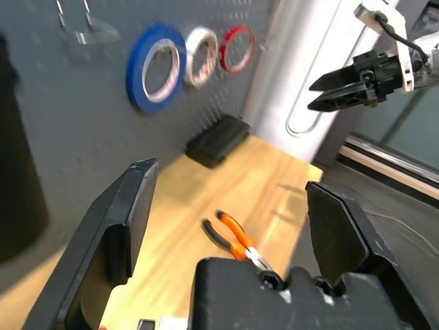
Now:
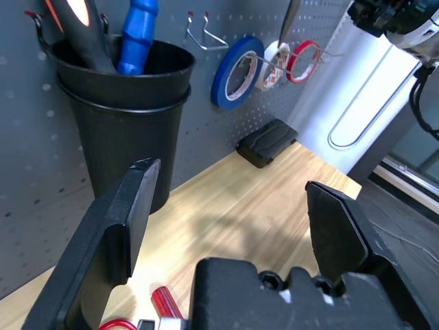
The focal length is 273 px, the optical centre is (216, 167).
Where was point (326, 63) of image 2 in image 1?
[270, 51]
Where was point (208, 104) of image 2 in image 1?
[129, 107]
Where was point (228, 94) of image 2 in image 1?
[151, 93]
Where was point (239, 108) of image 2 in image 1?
[173, 108]
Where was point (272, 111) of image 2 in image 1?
[218, 106]
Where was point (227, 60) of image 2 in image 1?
[135, 52]
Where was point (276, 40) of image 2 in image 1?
[198, 28]
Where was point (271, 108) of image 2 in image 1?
[216, 103]
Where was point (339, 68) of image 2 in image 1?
[284, 54]
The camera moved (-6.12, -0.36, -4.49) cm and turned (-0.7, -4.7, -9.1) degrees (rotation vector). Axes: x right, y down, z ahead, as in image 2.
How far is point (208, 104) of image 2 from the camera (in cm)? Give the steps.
Match in image 1: (129, 107)
Lens distortion: small
With the camera's turn undone = (129, 107) rotated by (0.7, 4.7, 9.1) degrees = (163, 94)
Shift in x = 163 - 208 = -45 px
Pixels from centre = 163 - 216 = -53 px
Depth = (focal length · move right - pixels from centre · move ahead) / shift = (273 · (-6.12) - (-53) · (-4.49)) / (-45) = (-1670.76 - 237.97) / (-45) = -1908.73 / (-45) = 42.4 cm
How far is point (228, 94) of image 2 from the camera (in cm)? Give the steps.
Match in image 1: (151, 93)
Lens distortion: small
With the camera's turn undone = (151, 93) rotated by (0.7, 4.7, 9.1) degrees = (187, 83)
Shift in x = 187 - 228 = -41 px
Pixels from centre = 187 - 216 = -29 px
Depth = (focal length · move right - pixels from centre · move ahead) / shift = (273 · (-6.12) - (-29) · (-4.49)) / (-41) = (-1670.76 - 130.21) / (-41) = -1800.97 / (-41) = 43.9 cm
